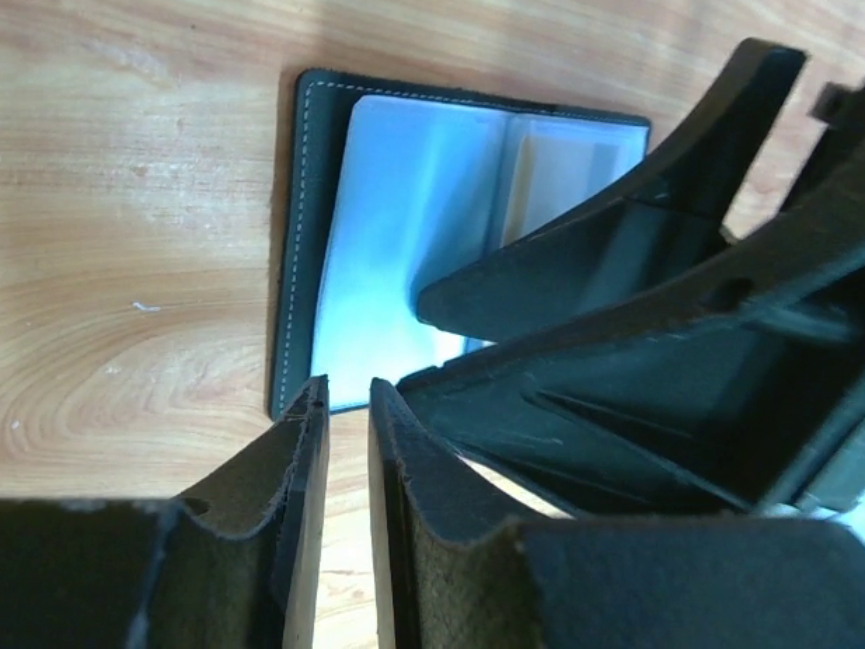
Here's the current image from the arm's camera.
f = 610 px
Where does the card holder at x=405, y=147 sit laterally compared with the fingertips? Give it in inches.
right by 0.7 in
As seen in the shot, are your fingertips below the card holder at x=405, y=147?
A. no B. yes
B
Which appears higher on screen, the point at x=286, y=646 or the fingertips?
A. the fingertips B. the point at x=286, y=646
A
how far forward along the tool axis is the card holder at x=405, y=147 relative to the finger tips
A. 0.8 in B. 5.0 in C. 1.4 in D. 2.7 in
D
